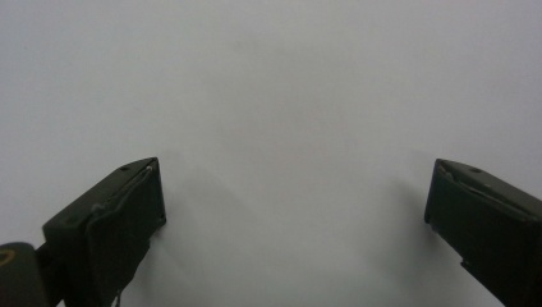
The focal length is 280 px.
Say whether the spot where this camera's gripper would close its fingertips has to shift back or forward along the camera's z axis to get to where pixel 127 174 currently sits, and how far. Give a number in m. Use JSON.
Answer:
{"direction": "back", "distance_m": 0.035}

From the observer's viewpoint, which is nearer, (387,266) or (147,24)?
(387,266)

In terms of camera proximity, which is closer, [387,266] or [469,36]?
[387,266]

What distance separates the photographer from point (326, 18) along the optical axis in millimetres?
138

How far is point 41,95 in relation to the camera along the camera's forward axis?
0.122 m

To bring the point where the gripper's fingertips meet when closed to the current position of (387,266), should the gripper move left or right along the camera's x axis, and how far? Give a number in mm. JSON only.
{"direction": "right", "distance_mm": 36}

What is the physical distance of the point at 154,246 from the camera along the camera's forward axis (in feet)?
0.339

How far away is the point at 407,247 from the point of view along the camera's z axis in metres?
0.108

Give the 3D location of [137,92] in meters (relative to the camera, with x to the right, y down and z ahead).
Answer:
(-0.059, -0.027, 0.123)

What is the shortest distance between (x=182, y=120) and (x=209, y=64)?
0.030 m

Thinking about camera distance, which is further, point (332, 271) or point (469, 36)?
point (469, 36)

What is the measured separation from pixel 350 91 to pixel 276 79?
35mm

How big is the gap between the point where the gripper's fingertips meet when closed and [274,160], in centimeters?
0.8

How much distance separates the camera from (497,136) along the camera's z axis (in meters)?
0.124

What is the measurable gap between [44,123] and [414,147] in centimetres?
16.0

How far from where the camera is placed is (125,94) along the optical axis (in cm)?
12.3

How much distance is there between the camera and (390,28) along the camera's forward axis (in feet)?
0.455

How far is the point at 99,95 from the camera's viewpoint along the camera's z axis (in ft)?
0.402

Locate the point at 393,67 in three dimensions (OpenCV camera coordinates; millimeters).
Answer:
(59, -41, 132)

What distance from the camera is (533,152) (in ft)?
0.401

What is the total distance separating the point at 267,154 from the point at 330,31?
7.1 centimetres

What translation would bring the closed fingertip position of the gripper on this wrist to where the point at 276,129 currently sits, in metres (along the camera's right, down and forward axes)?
(-0.006, -0.017, 0.008)

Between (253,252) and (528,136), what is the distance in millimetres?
132

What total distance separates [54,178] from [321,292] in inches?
4.47

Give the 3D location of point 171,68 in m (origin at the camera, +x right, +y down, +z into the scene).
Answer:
(-0.045, -0.039, 0.127)
